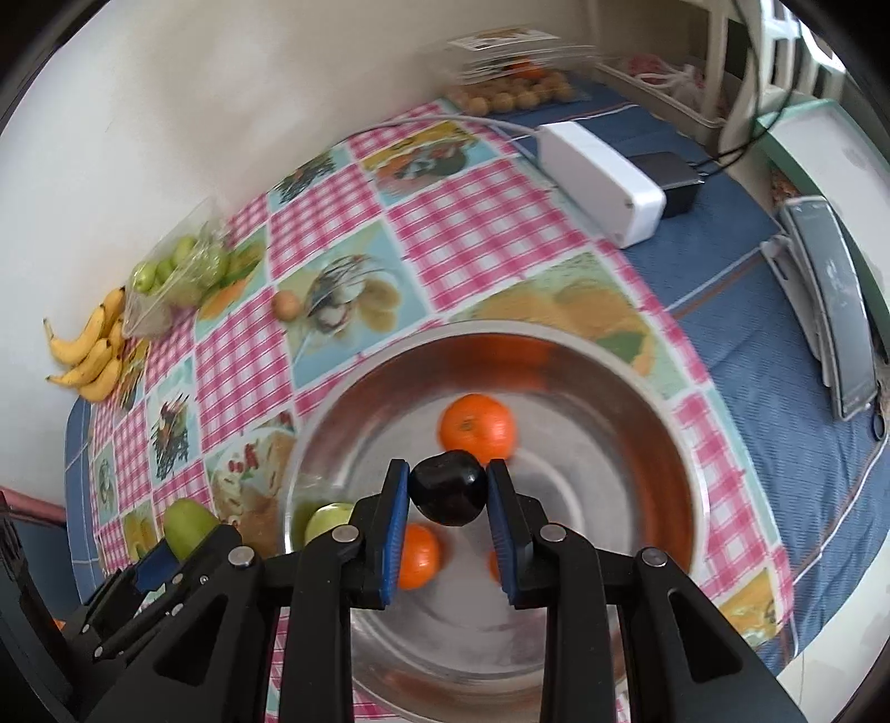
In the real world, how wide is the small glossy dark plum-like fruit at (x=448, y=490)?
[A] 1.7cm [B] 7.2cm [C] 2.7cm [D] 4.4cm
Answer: [C]
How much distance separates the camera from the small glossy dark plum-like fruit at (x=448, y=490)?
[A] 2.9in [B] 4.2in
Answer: [B]
